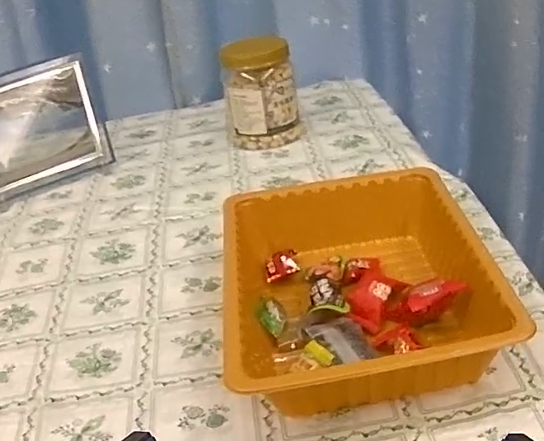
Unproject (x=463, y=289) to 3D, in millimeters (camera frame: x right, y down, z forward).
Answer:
(153, 54, 477)

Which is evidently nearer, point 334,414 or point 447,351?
point 447,351

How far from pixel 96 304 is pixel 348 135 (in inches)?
16.85

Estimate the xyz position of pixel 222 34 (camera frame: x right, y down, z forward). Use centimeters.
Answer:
(-9.3, -34.0, 109.6)

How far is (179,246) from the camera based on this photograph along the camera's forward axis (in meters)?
0.675

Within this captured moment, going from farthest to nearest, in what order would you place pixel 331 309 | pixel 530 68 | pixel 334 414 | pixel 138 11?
pixel 530 68, pixel 138 11, pixel 331 309, pixel 334 414

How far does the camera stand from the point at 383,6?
1101 mm

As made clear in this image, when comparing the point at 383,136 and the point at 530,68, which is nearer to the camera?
the point at 383,136

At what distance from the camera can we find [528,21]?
1.028 m

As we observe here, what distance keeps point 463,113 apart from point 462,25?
0.189m

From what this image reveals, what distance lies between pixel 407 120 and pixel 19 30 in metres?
0.772

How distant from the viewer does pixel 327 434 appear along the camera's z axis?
16.87 inches

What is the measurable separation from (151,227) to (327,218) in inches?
8.69

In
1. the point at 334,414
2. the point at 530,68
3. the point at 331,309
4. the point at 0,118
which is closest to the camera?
the point at 334,414

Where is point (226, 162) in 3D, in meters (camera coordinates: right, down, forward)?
(-0.063, -0.080, 0.842)

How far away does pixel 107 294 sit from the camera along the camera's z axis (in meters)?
0.617

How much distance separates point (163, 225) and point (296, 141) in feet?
0.821

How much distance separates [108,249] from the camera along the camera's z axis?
690mm

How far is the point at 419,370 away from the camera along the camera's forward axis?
0.418m

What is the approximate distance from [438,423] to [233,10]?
0.869 metres

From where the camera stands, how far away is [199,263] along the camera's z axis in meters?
0.645

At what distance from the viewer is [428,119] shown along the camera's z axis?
123.1 cm

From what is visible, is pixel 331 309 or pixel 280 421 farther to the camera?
pixel 331 309
